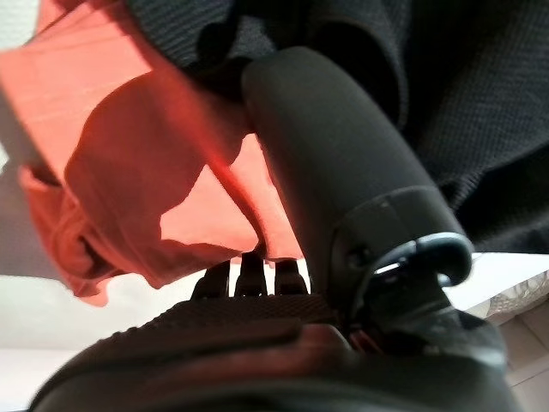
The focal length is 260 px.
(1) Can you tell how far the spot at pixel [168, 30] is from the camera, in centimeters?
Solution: 10.5 cm
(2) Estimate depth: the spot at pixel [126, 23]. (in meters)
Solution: 0.107 m
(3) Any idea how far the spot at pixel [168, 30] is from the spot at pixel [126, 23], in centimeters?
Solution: 1.8 cm
